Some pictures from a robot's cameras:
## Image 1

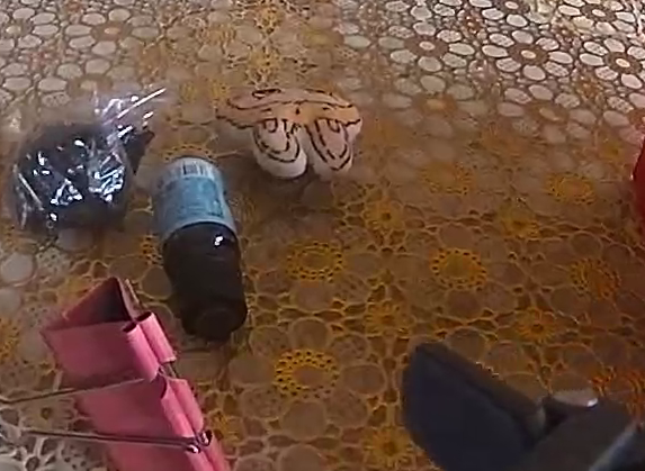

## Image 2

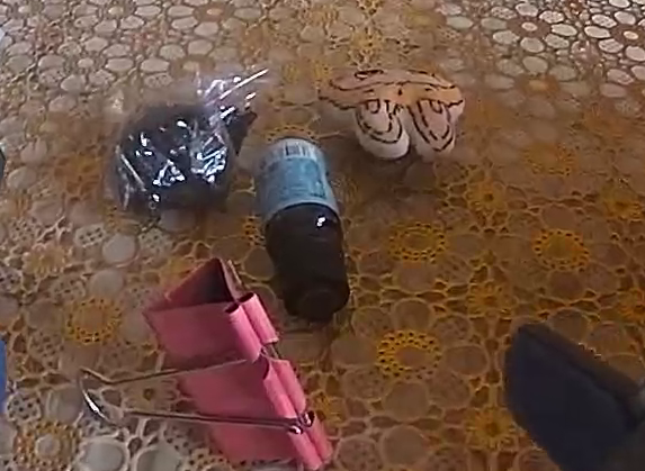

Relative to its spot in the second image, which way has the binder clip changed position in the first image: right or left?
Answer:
left
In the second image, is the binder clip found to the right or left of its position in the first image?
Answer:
right
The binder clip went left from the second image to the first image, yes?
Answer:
yes
